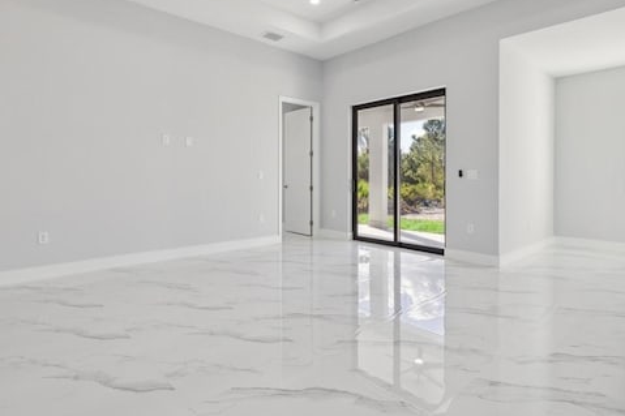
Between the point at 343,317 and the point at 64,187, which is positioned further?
the point at 64,187

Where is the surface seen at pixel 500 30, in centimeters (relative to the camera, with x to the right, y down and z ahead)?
(219, -207, 443)

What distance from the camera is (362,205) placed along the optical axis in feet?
21.5

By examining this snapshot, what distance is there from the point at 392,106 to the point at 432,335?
412cm

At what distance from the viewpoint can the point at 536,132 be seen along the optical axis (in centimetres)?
562

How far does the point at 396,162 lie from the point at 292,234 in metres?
2.51

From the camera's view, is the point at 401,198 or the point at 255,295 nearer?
the point at 255,295

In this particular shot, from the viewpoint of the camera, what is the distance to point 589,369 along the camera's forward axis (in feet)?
7.20

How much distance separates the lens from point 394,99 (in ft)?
19.3

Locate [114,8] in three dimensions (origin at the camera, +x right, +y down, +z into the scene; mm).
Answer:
(-2289, -2311, 4380)

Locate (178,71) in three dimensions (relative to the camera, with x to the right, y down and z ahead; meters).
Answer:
(-1.74, -1.79, 4.97)

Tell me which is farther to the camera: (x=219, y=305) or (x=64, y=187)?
(x=64, y=187)

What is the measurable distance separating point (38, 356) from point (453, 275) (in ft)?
12.2

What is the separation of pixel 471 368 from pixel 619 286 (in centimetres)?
270

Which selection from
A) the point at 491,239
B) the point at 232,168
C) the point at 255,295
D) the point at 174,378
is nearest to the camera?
the point at 174,378

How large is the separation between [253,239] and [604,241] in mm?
5265

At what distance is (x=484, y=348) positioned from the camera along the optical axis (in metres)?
2.46

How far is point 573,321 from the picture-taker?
293 centimetres

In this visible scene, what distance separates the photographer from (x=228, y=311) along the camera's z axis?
3.15 metres

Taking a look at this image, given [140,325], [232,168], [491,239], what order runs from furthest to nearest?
[232,168] → [491,239] → [140,325]

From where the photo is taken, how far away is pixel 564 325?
2.86 m

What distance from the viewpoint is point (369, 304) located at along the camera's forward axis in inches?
131

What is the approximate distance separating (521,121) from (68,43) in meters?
5.53
